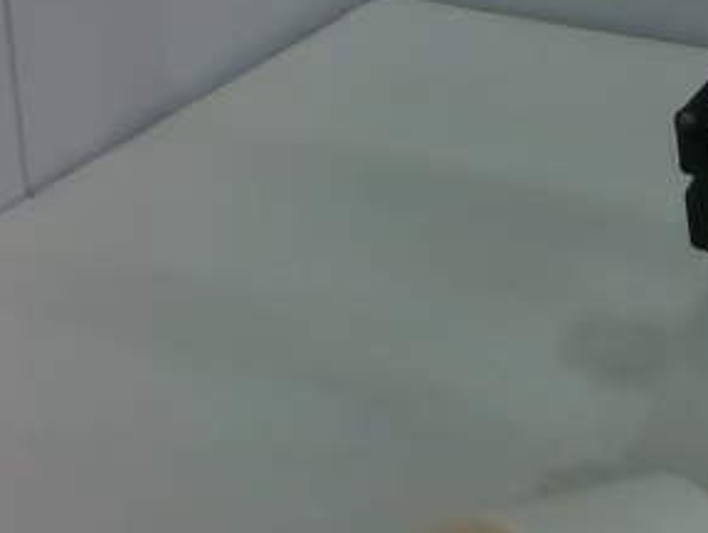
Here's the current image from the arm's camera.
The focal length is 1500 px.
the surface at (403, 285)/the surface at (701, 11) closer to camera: The surface at (403, 285).
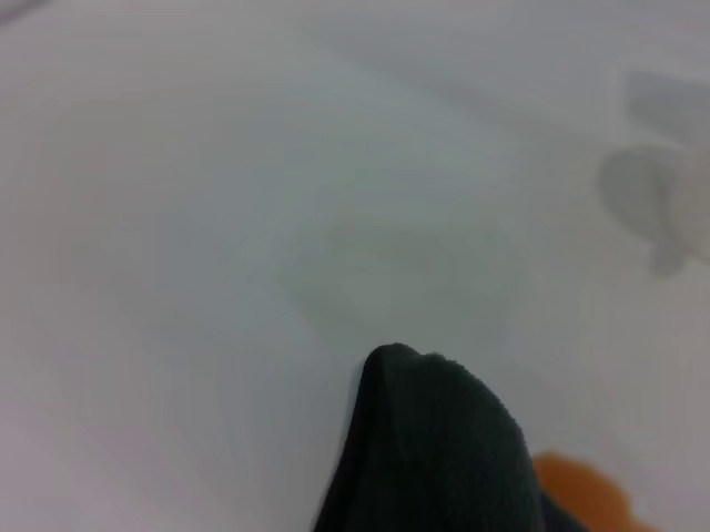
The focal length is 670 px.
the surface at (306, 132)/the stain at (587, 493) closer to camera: The stain at (587, 493).
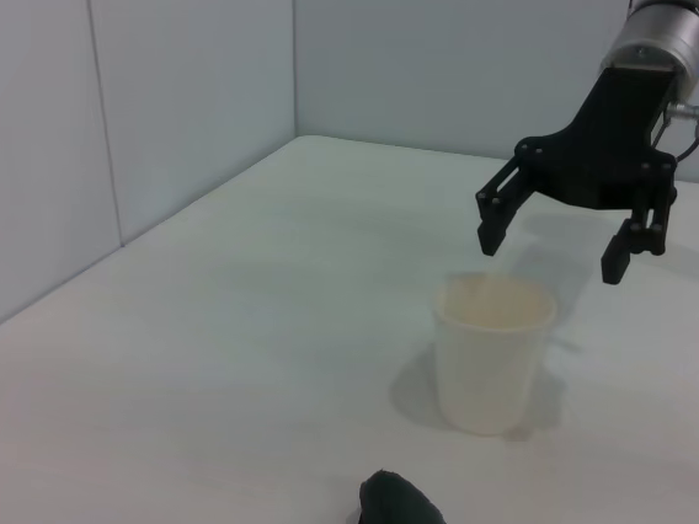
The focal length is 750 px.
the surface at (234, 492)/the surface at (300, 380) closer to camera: The surface at (234, 492).
